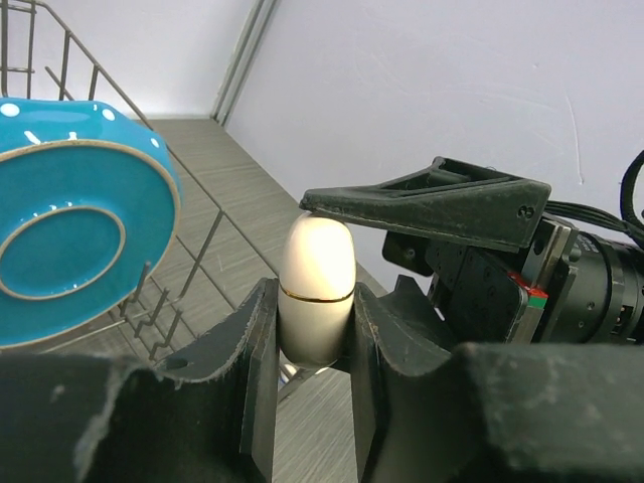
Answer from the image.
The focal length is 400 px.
<question>what is distance of pixel column 254, row 268 to the camera
Answer in cm. Tell me briefly.</question>
<answer>Looks like 54.4 centimetres.</answer>
<question>Let me know the depth of pixel column 290, row 335. Answer in cm. Tell me briefly.</question>
<answer>Roughly 11.6 centimetres from the viewpoint.</answer>
<question>What's the length of the vector from pixel column 290, row 335 to pixel column 174, row 346? Answer in cm. Tell me briefly.</question>
<answer>Estimated: 32.9 centimetres.</answer>
